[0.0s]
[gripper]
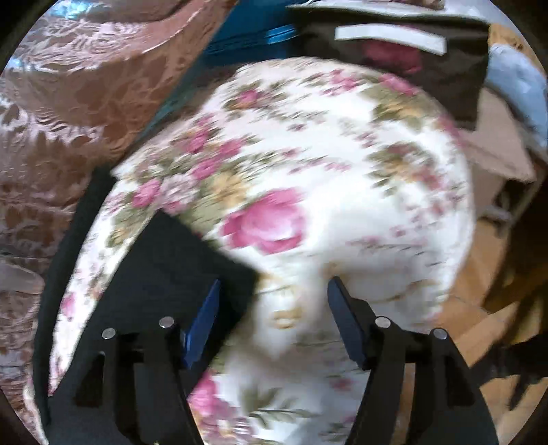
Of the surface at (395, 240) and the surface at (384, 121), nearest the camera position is the surface at (395, 240).
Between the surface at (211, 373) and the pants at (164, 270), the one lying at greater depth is the pants at (164, 270).
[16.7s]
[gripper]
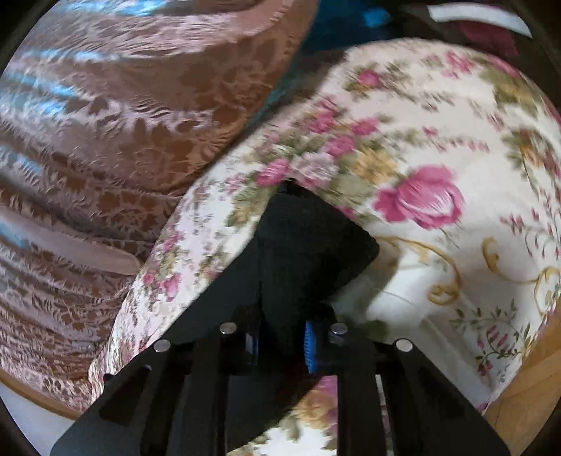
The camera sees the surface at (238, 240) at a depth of 263 millimeters.
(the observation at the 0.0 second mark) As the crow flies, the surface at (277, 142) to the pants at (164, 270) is 181 millimeters.
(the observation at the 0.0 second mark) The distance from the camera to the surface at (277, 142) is 228 millimeters.
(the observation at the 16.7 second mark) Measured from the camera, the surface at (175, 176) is 457 millimeters away.
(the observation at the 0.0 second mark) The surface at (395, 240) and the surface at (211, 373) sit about 175 millimeters from each other.
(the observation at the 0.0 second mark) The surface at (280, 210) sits 183 millimeters from the camera.
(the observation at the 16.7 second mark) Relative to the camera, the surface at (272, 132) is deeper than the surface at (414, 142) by 190 millimeters.
